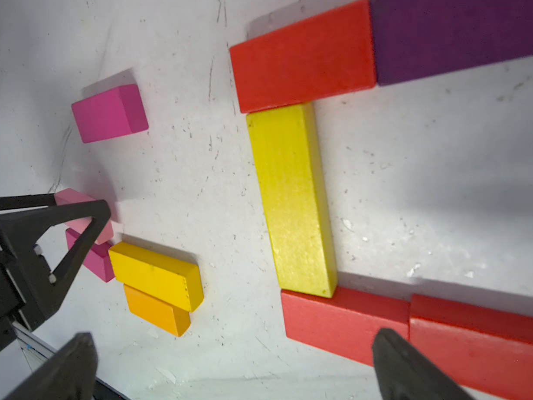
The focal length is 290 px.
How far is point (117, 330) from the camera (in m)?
0.332
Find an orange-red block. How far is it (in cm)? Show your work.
Pixel: (304, 56)
Opposite edges: (234, 73), (373, 42)
Apparent size = sqrt((373 - 234)^2 + (73 - 42)^2) = 142 px
Real size: about 5.8 cm
Distance from the camera = focal length * real size / apparent size = 290 * 5.8 / 142 = 11.8 cm
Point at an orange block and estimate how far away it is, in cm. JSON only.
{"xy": [155, 309], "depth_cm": 23.9}
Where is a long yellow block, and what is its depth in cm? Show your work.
Pixel: (293, 200)
Opposite edges: (278, 108), (314, 295)
Apparent size = sqrt((314 - 278)^2 + (295 - 108)^2) = 190 px
Real size: about 8.9 cm
Distance from the camera = focal length * real size / apparent size = 290 * 8.9 / 190 = 13.6 cm
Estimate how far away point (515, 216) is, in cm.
10.7
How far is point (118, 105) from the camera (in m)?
0.185
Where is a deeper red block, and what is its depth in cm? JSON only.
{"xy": [519, 359], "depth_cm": 10.8}
